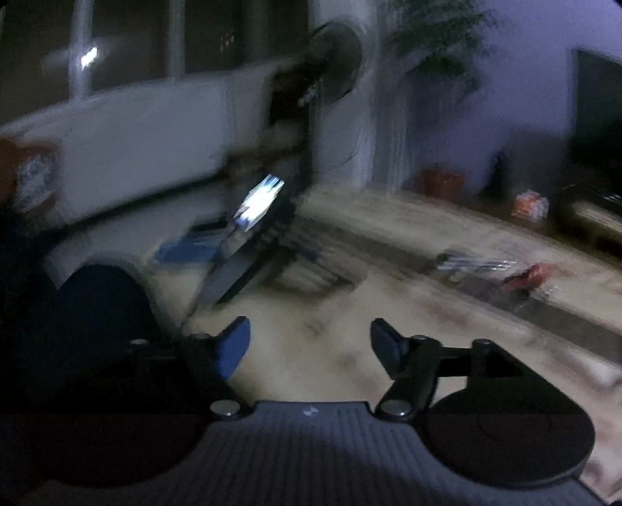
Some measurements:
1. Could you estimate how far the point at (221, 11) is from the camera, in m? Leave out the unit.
1.93
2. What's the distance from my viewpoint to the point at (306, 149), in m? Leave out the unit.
1.33
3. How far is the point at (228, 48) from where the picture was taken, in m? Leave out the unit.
2.15
